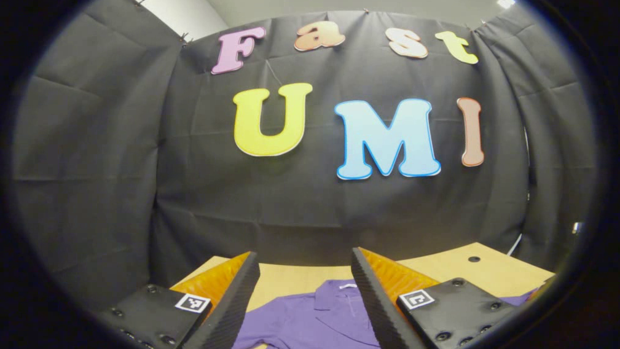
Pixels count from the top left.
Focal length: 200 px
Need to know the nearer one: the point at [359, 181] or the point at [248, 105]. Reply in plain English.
Between the point at [359, 181] and the point at [248, 105], the lens is nearest to the point at [359, 181].
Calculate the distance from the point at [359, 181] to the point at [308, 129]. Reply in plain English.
The straight-line distance between the point at [359, 181] and the point at [308, 129] is 29.1 cm.
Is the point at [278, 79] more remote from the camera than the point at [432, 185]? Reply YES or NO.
YES
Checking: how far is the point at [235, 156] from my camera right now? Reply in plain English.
Relative to the camera, the point at [235, 156] sits at a depth of 77.8 cm.
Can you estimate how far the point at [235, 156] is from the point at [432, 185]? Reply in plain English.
The 3D distance between the point at [432, 185] and the point at [235, 156] comes to 78.8 cm.
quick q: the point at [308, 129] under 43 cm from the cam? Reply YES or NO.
NO
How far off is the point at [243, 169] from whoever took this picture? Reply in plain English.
The photo places the point at [243, 169] at a depth of 76.6 cm.
